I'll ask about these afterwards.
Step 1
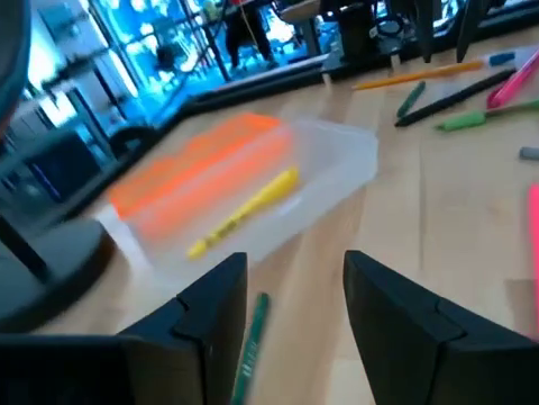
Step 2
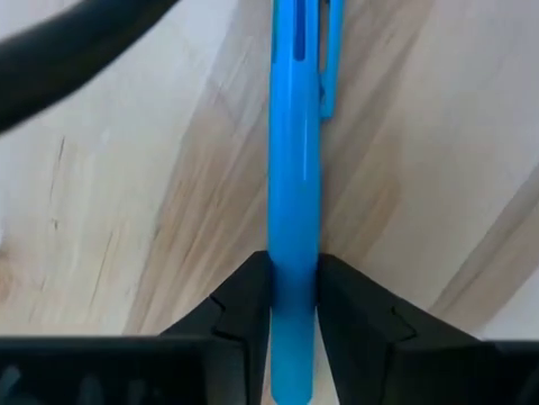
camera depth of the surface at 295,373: 9.7 cm
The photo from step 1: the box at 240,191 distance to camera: 38.4 cm
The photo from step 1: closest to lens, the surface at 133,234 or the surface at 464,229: the surface at 464,229
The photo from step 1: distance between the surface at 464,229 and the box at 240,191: 21.6 cm
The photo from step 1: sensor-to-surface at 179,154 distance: 49.3 cm
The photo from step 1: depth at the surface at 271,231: 27.5 cm
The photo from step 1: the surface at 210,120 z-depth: 66.9 cm
